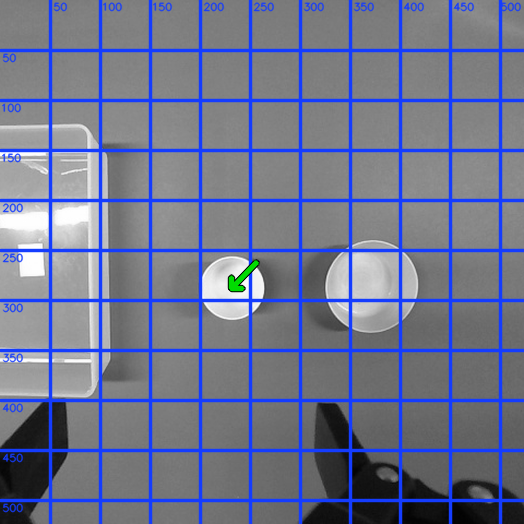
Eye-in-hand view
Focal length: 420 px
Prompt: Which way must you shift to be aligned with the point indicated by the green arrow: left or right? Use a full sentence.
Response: Relative to the gripper, the point indicated by the green arrow is on the right.

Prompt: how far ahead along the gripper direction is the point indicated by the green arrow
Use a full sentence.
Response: The point indicated by the green arrow lies ahead of the gripper tips, along the gripper axis, by 423 mm.

